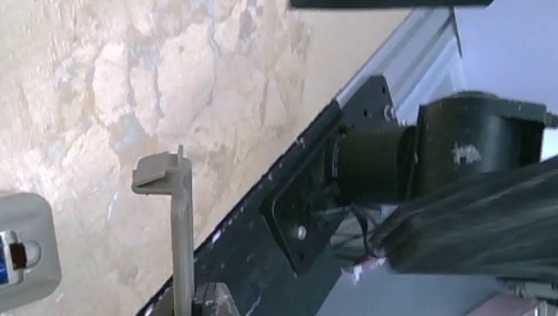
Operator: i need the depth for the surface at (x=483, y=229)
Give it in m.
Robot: 0.085 m.
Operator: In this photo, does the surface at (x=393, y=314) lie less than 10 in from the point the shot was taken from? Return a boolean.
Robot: False
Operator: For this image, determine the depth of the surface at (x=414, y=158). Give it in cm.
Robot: 38.5 cm.
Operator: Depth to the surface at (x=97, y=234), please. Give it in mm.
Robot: 282 mm.
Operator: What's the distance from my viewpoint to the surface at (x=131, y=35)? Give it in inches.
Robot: 11.8 in.
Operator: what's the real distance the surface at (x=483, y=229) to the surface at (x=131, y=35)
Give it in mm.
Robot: 255 mm.
